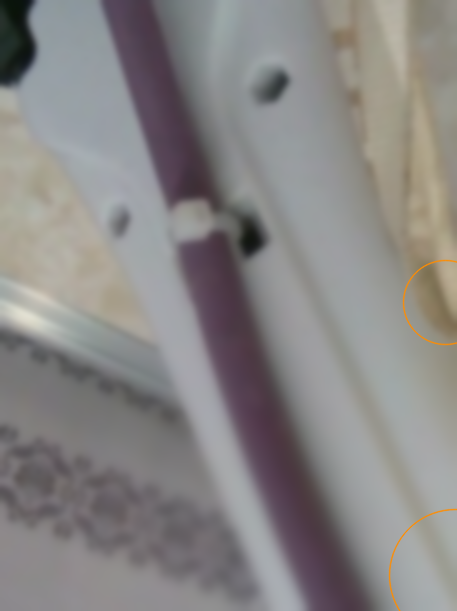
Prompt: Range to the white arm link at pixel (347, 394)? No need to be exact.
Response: 88 mm

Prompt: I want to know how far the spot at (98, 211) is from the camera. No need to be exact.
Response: 117 mm

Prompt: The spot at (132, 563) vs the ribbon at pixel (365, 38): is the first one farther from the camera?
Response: yep

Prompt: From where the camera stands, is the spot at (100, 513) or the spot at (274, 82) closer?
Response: the spot at (274, 82)

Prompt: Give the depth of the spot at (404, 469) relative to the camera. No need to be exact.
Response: 84 mm

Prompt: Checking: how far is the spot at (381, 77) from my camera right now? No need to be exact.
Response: 98 mm

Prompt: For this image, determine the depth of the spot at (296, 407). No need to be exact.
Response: 93 mm

